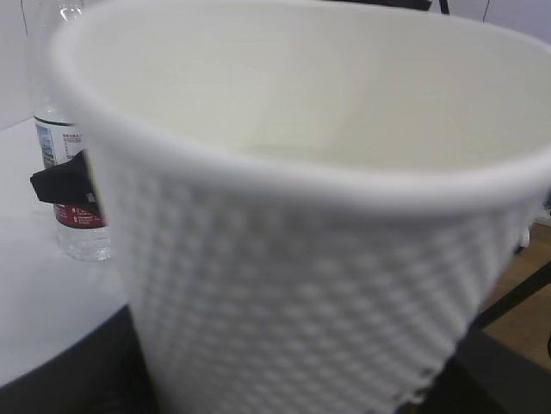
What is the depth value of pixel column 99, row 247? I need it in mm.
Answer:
It's about 355 millimeters away.
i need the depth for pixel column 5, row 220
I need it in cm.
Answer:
Somewhere near 39.7 centimeters.
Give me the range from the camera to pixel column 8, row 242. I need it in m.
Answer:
It's roughly 0.370 meters from the lens.
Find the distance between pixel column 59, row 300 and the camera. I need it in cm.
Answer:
I'd say 31.9 centimeters.
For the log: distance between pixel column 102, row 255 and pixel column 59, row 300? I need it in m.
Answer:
Just about 0.050 meters.
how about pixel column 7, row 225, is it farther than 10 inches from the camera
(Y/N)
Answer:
Y
